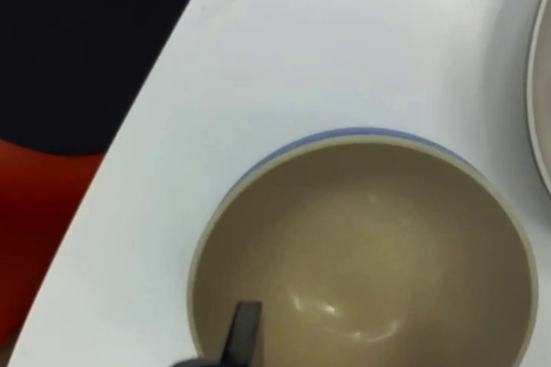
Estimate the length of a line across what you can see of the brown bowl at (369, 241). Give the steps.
Real size: about 14.3 cm
Opposite edges: (221, 202), (521, 358)
Size in pixels = sqrt((521 - 221)^2 + (358 - 202)^2) = 338 px
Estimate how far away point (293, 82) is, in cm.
29.9
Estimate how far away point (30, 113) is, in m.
0.653
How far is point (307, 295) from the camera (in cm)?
31.4
